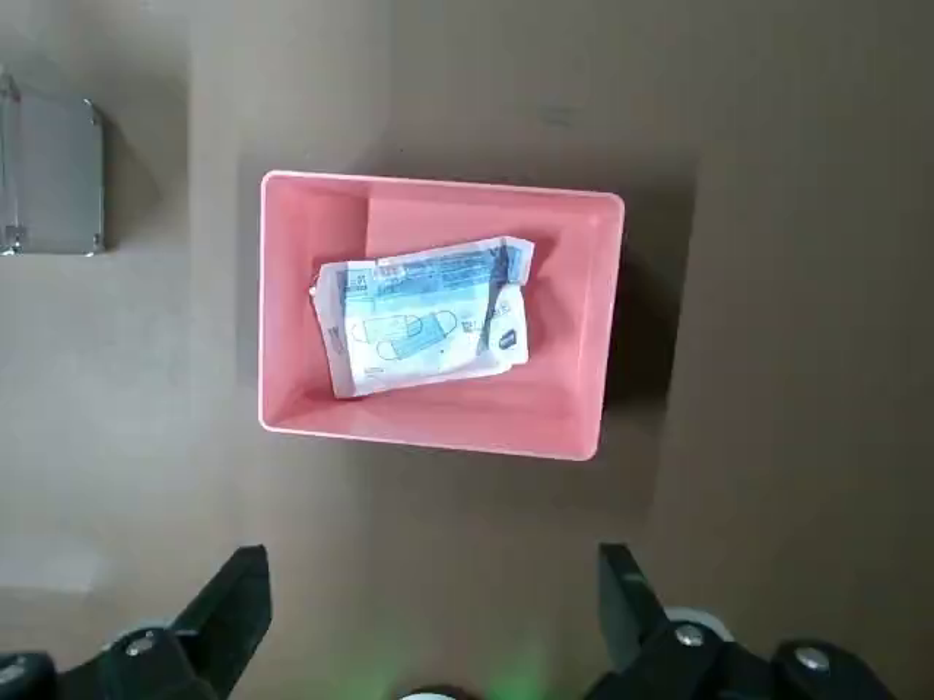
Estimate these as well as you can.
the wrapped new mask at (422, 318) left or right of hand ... Left.
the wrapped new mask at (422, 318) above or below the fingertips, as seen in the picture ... Above.
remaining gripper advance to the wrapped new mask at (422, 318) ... 17.2in.
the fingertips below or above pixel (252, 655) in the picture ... Above.
